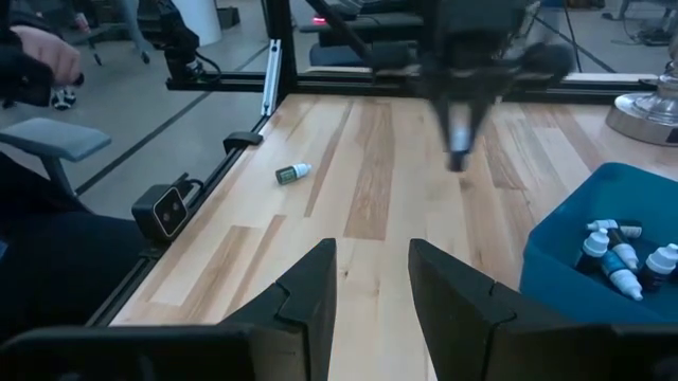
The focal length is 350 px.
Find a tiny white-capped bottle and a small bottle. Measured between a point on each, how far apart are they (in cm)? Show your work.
Tiny white-capped bottle: at (620, 247), depth: about 32.6 cm
Small bottle: at (620, 275), depth: about 30.3 cm
Difference in the image plane: about 2.9 cm
Depth difference = 32.6 - 30.3 = 2.3 cm
Total distance = sqrt(difference in the image plane^2 + depth difference^2) = sqrt(2.9^2 + 2.3^2) = 3.7 cm
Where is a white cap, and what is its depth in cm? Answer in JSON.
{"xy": [596, 242], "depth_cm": 30.6}
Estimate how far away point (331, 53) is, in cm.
106.9
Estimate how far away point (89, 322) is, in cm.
30.6
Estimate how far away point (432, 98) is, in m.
0.346
